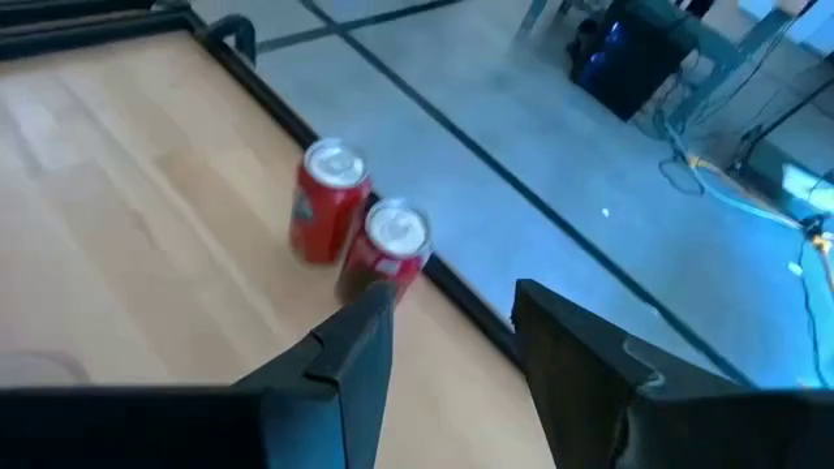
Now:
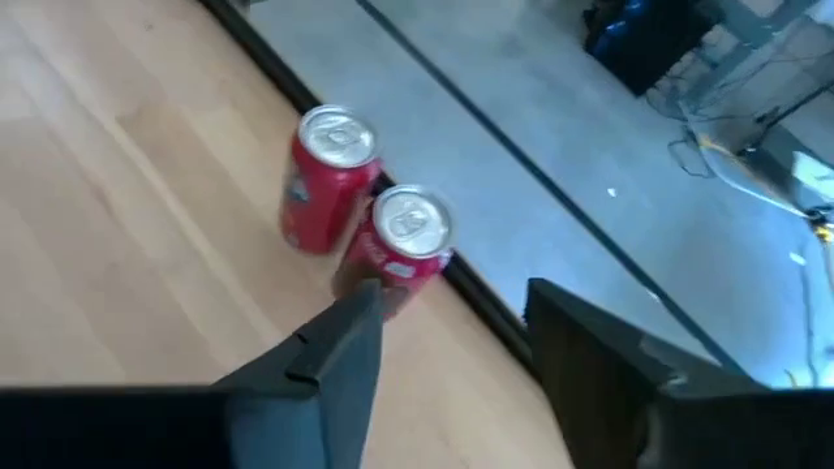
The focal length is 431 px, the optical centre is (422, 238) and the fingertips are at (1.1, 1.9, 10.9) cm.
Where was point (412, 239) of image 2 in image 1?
[397, 242]
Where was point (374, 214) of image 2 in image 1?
[366, 223]
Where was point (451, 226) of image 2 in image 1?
[429, 229]
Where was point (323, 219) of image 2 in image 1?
[326, 232]
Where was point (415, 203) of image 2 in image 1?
[400, 213]
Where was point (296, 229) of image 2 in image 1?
[303, 243]
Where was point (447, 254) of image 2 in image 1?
[427, 253]
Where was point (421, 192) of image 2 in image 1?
[405, 204]
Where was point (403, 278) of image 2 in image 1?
[391, 275]
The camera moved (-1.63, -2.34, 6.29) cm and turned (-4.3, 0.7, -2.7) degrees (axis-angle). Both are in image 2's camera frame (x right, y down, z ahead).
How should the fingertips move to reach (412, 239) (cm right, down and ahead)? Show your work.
In image 1: (397, 242)
Lens distortion: small
Corrected for the turn = (397, 242) rotated by (4.3, -0.7, 2.7) degrees = (392, 208)
Parallax in y = 208 - 239 = -31 px
Pixels from centre = 208 - 238 = -30 px
Depth = (focal length * move down - pixels from centre * move ahead) / parallax = (431 * (-2.34) - (-30) * 6.29) / (-31) = (-1008.54 - (-188.7)) / (-31) = -819.84 / (-31) = 26.4 cm
Right of the camera = (x - centre x) * depth / focal length = (412 - 422) * 26.4 / 431 = -0.6 cm
Down from the camera = (y - centre y) * depth / focal length = (239 - 238) * 26.4 / 431 = 0.1 cm
Offset = (right, down, depth) - fingertips = (-0.6, 0.1, 26.4) - (1.1, 1.9, 10.9) = (-1.7, -1.8, 15.5) cm
Would closing now pinch that exact spot? no
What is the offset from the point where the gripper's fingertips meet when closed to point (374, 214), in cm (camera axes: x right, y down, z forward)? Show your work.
In image 1: (366, 223)
Lens distortion: small
Corrected for the turn = (366, 223) rotated by (4.3, -0.7, 2.7) degrees = (362, 188)
Parallax in y = 188 - 214 = -26 px
Pixels from centre = 188 - 238 = -50 px
Depth = (focal length * move down - pixels from centre * move ahead) / parallax = (431 * (-2.34) - (-50) * 6.29) / (-26) = (-1008.54 - (-314.5)) / (-26) = -694.04 / (-26) = 26.7 cm
Right of the camera = (x - centre x) * depth / focal length = (374 - 422) * 26.7 / 431 = -3.0 cm
Down from the camera = (y - centre y) * depth / focal length = (214 - 238) * 26.7 / 431 = -1.5 cm
Offset = (right, down, depth) - fingertips = (-3.0, -1.5, 26.7) - (1.1, 1.9, 10.9) = (-4.1, -3.4, 15.8) cm
Would closing now pinch that exact spot? no
